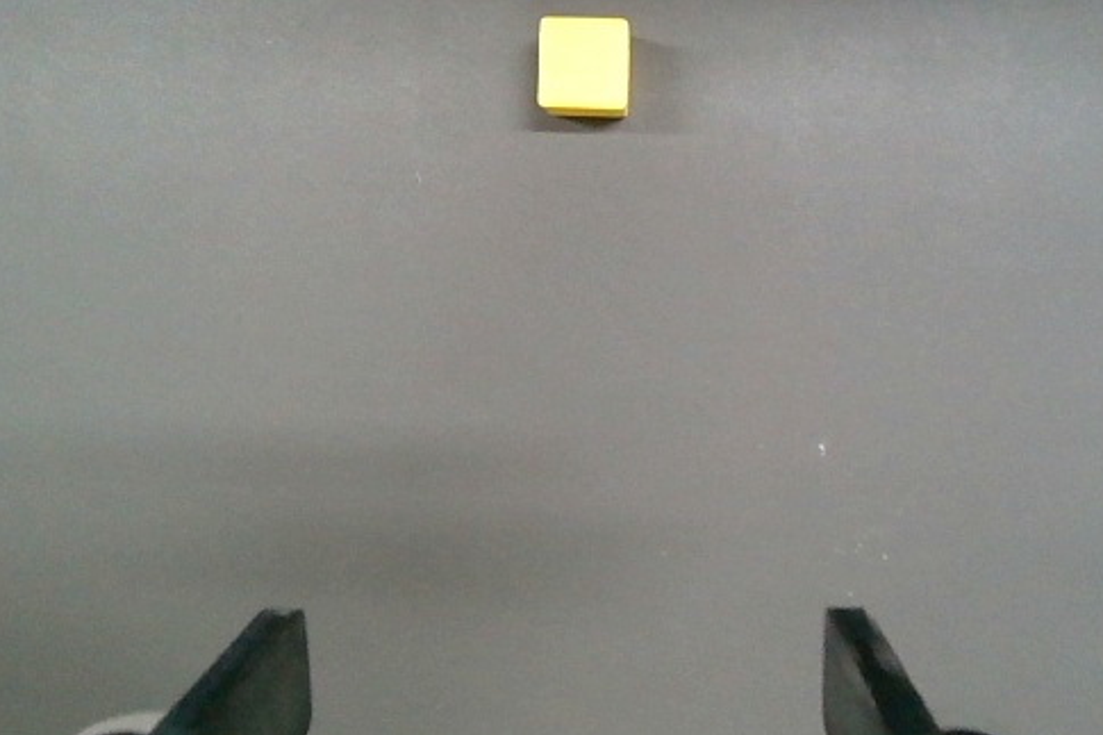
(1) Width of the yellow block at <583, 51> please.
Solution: 2.0 in
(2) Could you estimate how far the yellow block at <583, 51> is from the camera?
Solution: 19.3 in
